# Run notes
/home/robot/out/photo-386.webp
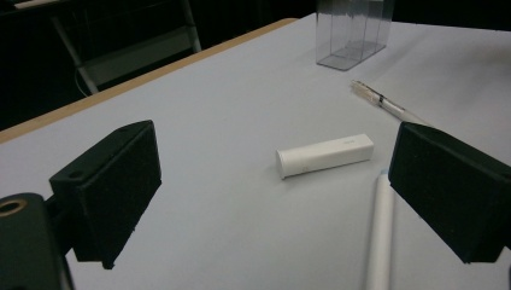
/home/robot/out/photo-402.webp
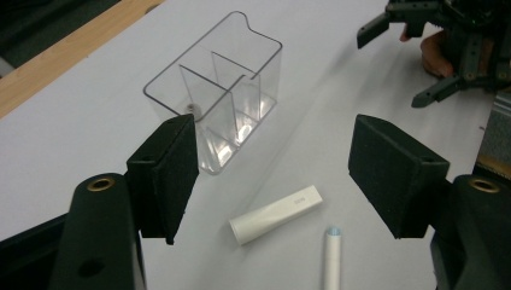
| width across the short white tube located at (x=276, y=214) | 2.1 centimetres |
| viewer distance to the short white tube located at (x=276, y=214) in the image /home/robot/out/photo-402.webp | 24.2 centimetres |
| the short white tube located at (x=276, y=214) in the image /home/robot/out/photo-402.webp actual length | 8.8 centimetres |
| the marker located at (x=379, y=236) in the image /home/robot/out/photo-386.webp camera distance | 18.2 centimetres |
